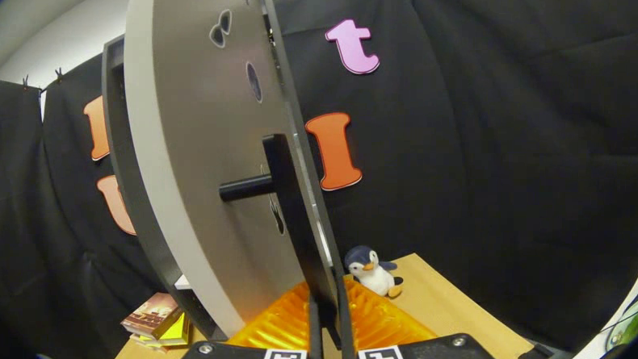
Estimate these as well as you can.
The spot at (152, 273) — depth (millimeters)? Somewhere near 741 mm.
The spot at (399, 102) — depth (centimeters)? The spot at (399, 102) sits about 114.5 cm away.
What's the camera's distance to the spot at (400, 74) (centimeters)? 113.1 cm or so.
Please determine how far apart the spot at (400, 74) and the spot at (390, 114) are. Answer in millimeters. It's about 240 mm.
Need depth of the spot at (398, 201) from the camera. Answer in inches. It's 46.9 in away.
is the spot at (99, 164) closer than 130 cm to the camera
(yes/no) Yes.
